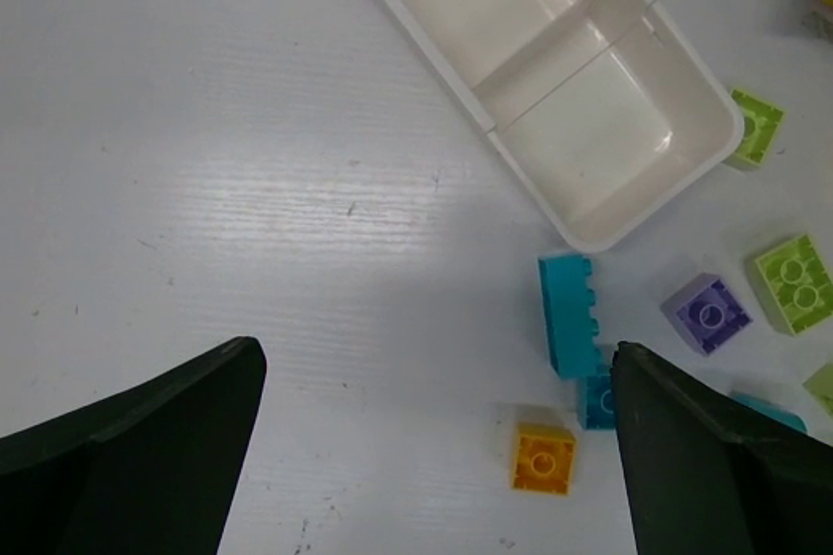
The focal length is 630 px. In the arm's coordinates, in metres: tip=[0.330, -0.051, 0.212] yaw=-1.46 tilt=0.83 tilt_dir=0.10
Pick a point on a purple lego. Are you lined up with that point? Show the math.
Purple lego: at (703, 311)
Going straight down, the gripper lands at: (436, 297)
Error right in the image ~ 0.141 m
Error up in the image ~ -0.006 m
Image right, in the arm's axes = (cos(yaw), sin(yaw)) = (cos(-1.46), sin(-1.46)) = (0.111, -0.994)
Image up, in the arm's axes = (-sin(yaw), cos(yaw)) = (0.994, 0.111)
Move = error right * image right + error up * image up = 0.141 * (0.111, -0.994) + (-0.006) * (0.994, 0.111) = (0.010, -0.141) m
Target = tip + move = (0.330, -0.051) + (0.010, -0.141) = (0.340, -0.192) m
Length of the move = sqrt(0.010**2 + (-0.141)**2) = 0.141 m
Lined up (within 0.02 m)? 0.141 >= 0.02, so no
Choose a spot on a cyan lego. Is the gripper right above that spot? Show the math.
Cyan lego: at (570, 298)
Going straight down, the gripper lands at: (436, 297)
Error right in the image ~ 0.069 m
Error up in the image ~ 0.001 m
Image right, in the arm's axes = (cos(yaw), sin(yaw)) = (cos(-1.46), sin(-1.46)) = (0.111, -0.994)
Image up, in the arm's axes = (-sin(yaw), cos(yaw)) = (0.994, 0.111)
Move = error right * image right + error up * image up = 0.069 * (0.111, -0.994) + 0.001 * (0.994, 0.111) = (0.009, -0.068) m
Target = tip + move = (0.330, -0.051) + (0.009, -0.068) = (0.339, -0.119) m
Length of the move = sqrt(0.009**2 + (-0.068)**2) = 0.069 m
Lined up (within 0.02 m)? 0.069 >= 0.02, so no
